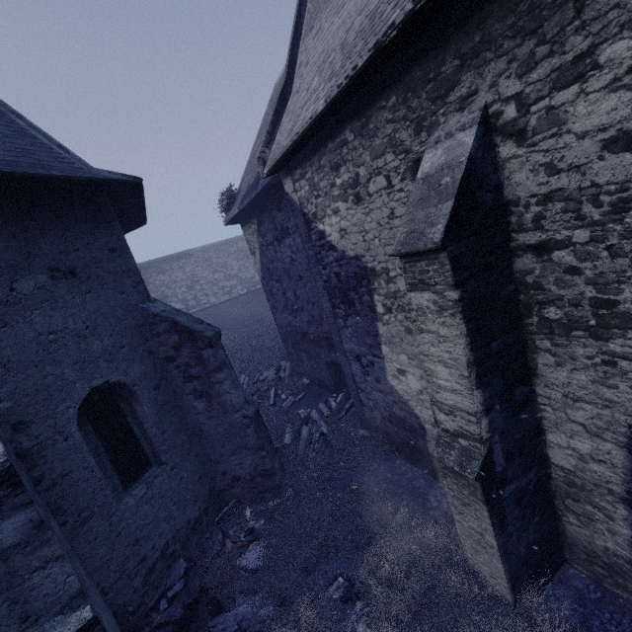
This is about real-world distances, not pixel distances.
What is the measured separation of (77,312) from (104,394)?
1.43 metres

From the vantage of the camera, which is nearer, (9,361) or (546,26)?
(546,26)

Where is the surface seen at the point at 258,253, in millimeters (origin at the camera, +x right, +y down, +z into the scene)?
(-2222, -2412, 12156)

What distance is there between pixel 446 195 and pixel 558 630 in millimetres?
5011

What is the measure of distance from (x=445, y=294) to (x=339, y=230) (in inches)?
129

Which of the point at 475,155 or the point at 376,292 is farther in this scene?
the point at 376,292

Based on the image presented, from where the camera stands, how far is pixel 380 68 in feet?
12.7

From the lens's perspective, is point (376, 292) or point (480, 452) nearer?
point (480, 452)

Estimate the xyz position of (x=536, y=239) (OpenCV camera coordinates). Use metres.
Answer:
(2.20, -0.76, 3.15)

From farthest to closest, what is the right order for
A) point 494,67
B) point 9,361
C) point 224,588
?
1. point 224,588
2. point 9,361
3. point 494,67

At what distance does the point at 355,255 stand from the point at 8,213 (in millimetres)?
5324

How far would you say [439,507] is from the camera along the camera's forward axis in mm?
5758

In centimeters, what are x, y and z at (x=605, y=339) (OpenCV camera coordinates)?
(272, 22, 297)

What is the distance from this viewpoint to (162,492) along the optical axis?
577cm

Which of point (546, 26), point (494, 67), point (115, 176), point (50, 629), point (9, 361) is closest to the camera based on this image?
point (546, 26)

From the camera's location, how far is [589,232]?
2.78m

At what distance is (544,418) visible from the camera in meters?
3.81

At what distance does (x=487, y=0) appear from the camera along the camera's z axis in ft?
9.12

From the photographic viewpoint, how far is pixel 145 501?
5.47m

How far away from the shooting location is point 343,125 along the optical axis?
15.9ft

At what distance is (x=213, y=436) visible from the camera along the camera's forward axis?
6660 mm

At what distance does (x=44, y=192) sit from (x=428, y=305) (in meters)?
6.05

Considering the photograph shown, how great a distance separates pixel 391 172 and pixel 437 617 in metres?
5.86
